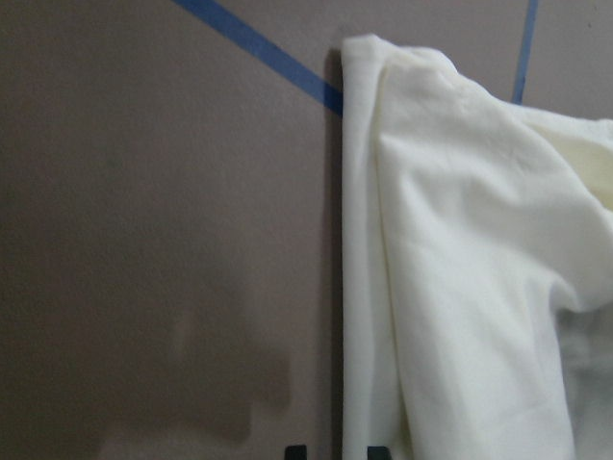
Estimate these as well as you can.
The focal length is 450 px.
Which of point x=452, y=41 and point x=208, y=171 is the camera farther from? point x=452, y=41
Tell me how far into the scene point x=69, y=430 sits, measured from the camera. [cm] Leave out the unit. 13.4
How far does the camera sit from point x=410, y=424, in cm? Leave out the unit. 18.9
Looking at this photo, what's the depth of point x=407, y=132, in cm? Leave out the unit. 19.7
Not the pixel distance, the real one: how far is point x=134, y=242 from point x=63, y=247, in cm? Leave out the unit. 2.0
